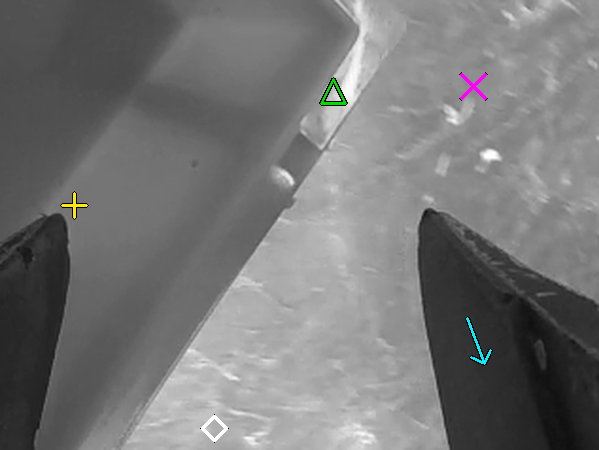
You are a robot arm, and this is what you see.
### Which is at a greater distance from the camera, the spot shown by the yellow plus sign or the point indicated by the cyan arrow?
spot shown by the yellow plus sign

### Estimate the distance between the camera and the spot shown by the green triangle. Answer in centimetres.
14.5

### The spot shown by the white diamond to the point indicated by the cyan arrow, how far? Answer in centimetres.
14.7

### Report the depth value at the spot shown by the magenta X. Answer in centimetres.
26.4

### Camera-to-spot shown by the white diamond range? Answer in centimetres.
24.2

